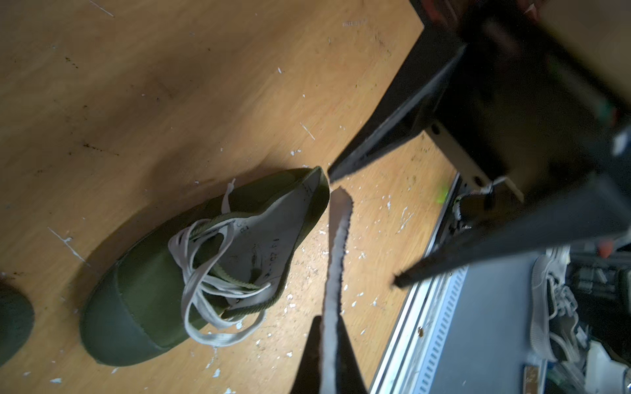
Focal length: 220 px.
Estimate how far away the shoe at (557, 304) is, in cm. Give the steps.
Real span ≈ 12.5 cm
Edges: (532, 306), (577, 304)
Span in pixels = √((577 - 532)² + (306 - 304)²) = 45 px
Distance = focal length · real span / span in pixels = 220 · 12.5 / 45 = 61.1 cm
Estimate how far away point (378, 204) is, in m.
0.392
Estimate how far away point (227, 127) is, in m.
0.278
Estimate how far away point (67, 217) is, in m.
0.203
